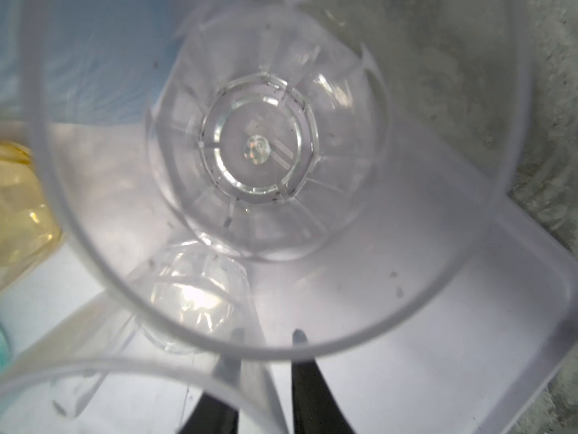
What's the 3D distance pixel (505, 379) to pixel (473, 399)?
28 millimeters.
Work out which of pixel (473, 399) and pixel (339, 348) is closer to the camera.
Pixel (339, 348).
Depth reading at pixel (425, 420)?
193 millimeters.
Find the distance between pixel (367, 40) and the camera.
129 millimeters.
